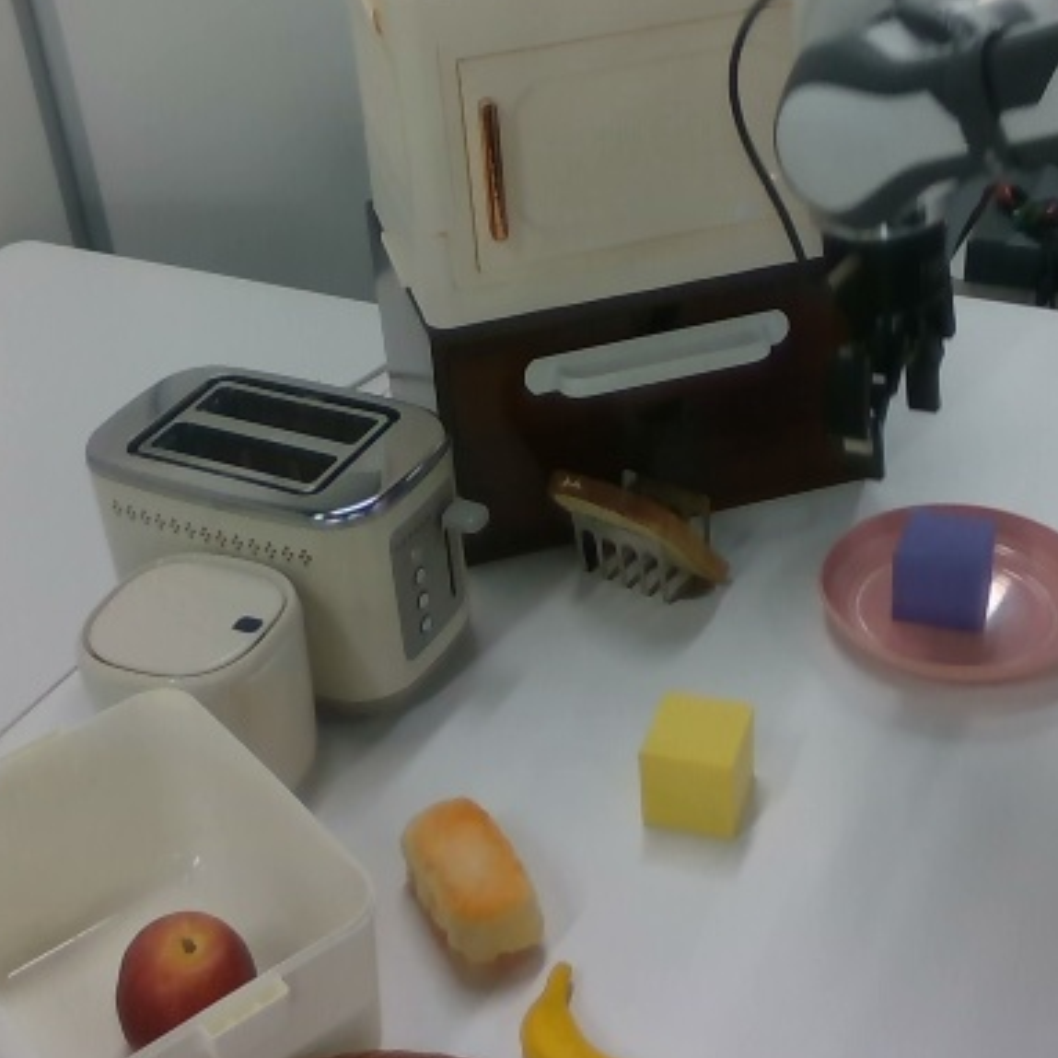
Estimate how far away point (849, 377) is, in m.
1.037
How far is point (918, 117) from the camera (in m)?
0.819
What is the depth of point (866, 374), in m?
1.036
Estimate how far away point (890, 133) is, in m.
0.834
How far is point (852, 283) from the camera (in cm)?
104.0
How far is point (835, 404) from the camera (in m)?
1.055
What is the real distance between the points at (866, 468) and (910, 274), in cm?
13.1
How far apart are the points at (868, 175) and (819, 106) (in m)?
0.043
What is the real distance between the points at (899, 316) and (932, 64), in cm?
28.3
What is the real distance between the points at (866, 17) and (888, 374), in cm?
23.1
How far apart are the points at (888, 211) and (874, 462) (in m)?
0.251
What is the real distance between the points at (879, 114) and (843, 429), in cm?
27.0
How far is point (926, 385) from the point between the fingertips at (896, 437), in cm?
4.7
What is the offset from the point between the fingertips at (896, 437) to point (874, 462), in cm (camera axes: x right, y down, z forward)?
-2.5, 1.6, -4.3
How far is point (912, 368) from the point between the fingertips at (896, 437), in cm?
5.2
